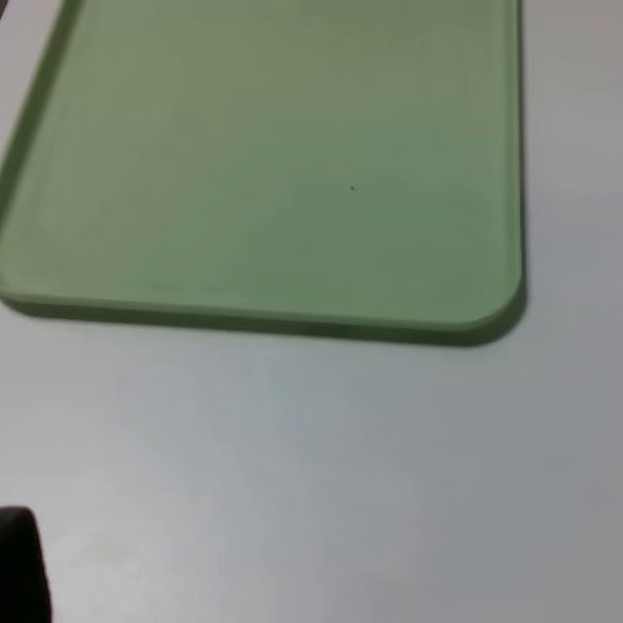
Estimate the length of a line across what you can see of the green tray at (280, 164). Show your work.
Real span: about 27.5 cm
Edges: (0, 170), (519, 170)
Span in the image = 519 - 0 = 519 px
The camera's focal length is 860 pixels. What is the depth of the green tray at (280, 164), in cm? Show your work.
Distance from the camera = focal length * real span / span in the image = 860 * 27.5 / 519 = 45.6 cm
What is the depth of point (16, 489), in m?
0.377
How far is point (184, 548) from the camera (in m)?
0.364
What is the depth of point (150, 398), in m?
0.400
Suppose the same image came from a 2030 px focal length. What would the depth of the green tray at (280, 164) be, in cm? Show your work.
Distance from the camera = focal length * real span / span in the image = 2030 * 27.5 / 519 = 107.6 cm
